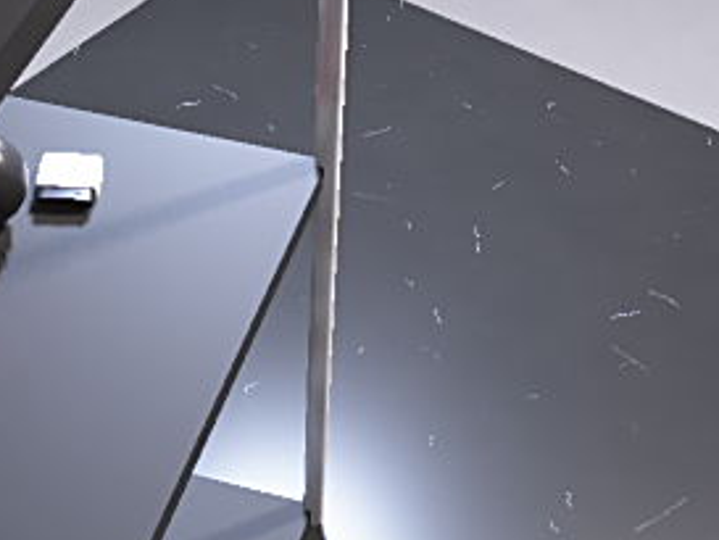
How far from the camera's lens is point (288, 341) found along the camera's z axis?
0.928 meters

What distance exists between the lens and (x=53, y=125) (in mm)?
678

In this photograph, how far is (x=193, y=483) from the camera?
0.829 m

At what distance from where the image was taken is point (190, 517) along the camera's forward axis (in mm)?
812

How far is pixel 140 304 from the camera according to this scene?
598 mm

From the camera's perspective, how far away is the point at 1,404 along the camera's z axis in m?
0.557

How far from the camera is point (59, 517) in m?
0.520
